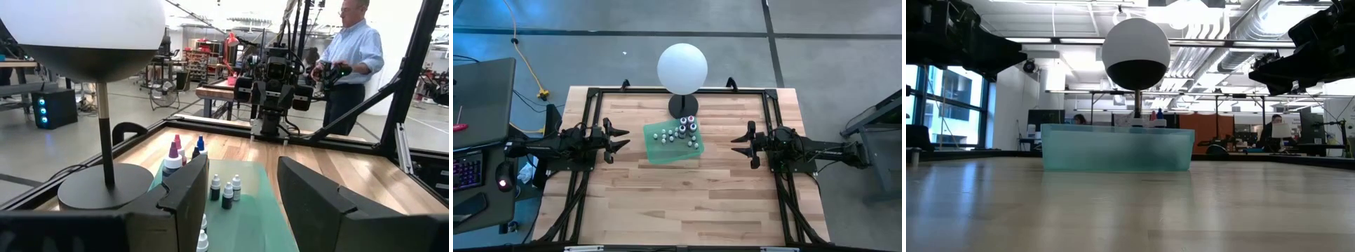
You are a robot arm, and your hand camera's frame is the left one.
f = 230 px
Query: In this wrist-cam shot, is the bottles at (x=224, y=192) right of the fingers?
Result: no
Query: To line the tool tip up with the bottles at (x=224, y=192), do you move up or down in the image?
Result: down
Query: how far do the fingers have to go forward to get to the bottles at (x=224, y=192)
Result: 24.2 cm
